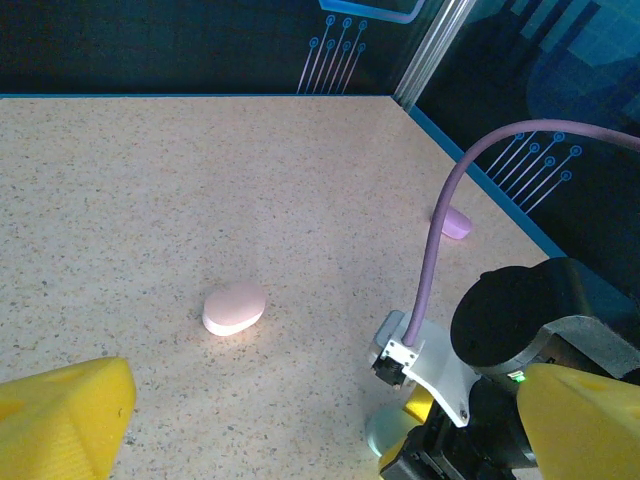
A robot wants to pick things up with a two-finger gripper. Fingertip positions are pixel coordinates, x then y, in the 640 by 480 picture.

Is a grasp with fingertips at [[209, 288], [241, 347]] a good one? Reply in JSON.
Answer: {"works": true}

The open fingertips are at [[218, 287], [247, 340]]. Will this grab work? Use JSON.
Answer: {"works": true}

